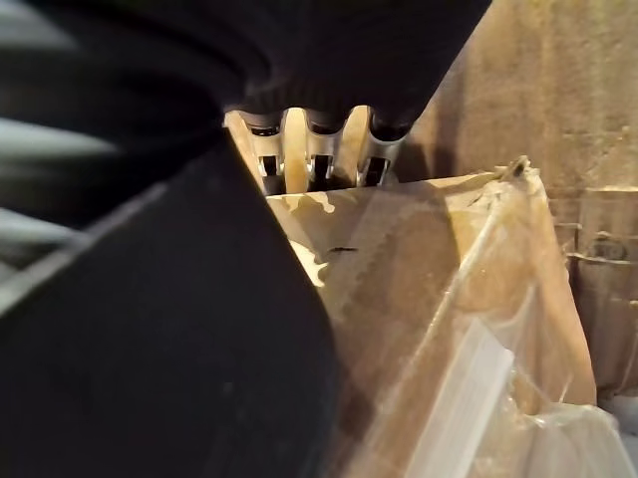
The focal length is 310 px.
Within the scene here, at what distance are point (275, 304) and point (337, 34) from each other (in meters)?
0.05

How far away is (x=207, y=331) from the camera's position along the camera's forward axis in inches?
1.96

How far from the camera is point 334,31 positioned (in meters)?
0.06

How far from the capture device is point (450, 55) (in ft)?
0.23

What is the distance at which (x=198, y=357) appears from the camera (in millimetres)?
48

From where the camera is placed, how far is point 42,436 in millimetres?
35

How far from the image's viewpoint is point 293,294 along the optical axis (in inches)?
2.58

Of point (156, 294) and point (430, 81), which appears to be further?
point (430, 81)

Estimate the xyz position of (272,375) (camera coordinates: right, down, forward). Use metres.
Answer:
(-0.006, 0.022, 0.058)

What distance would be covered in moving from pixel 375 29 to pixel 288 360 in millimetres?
64

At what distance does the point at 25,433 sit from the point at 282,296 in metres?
0.04

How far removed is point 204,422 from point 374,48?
7.4cm

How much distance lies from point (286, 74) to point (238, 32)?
0.02 metres

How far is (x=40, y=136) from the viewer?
41 mm

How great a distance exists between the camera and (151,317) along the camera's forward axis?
0.04 metres

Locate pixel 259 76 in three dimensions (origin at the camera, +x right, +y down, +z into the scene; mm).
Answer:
(-9, -35, 63)

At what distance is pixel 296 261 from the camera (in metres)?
0.07

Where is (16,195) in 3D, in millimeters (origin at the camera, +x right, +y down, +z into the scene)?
(-38, -8, 41)

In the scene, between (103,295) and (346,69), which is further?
(346,69)

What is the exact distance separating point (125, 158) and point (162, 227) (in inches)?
0.43

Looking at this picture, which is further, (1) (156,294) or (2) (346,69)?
(2) (346,69)
